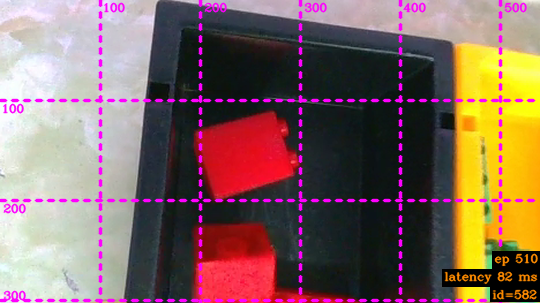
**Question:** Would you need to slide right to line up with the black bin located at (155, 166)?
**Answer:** Nope

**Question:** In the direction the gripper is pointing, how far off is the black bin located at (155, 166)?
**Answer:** 6.4 centimeters

